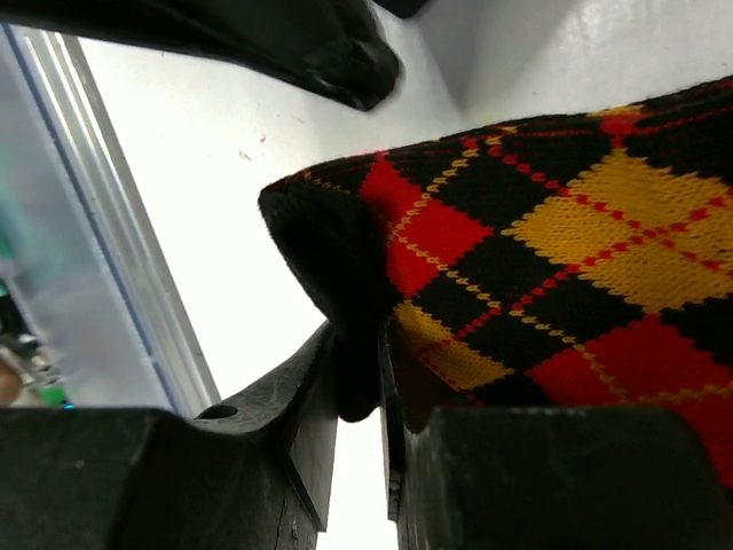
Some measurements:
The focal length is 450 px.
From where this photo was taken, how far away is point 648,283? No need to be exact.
9 cm.
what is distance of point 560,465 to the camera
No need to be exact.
3 cm.
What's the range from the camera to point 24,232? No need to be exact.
46 cm.
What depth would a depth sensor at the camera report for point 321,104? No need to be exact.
14 cm.
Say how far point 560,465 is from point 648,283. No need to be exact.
7 cm.
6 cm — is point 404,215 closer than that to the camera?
Nope.
